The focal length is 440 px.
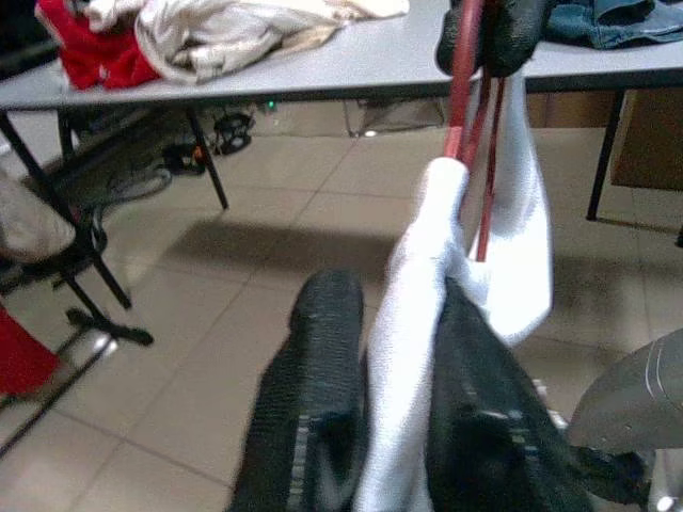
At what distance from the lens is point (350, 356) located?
64 millimetres

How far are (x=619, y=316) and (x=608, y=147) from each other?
18.44 inches

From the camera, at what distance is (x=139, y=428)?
1.043 m

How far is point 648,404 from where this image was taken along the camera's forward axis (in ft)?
1.259

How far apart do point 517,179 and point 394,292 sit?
0.454 feet

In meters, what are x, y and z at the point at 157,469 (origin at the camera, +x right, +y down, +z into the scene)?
(-0.419, 0.476, 0.957)

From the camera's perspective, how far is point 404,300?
78 mm

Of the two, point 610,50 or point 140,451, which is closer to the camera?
point 610,50

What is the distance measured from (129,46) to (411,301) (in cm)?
95.7

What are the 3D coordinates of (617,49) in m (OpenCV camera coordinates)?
(0.322, -0.245, 0.506)

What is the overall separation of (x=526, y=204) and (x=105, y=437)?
3.830ft

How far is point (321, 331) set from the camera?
0.067 metres

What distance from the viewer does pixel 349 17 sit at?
86.9cm

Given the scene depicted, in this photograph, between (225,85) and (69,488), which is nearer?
(225,85)

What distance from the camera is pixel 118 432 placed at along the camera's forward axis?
104.5 cm

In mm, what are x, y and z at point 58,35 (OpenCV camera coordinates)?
(-532, -410, 795)

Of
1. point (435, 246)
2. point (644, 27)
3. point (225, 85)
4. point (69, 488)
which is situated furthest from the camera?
point (69, 488)

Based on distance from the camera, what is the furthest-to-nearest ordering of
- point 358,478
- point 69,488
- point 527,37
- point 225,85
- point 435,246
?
1. point 69,488
2. point 225,85
3. point 527,37
4. point 435,246
5. point 358,478

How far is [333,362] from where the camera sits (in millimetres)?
63

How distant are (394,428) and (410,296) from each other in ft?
0.075

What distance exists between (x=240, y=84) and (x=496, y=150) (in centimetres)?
58.8

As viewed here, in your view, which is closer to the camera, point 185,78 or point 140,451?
point 185,78

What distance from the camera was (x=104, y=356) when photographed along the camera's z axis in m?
1.240
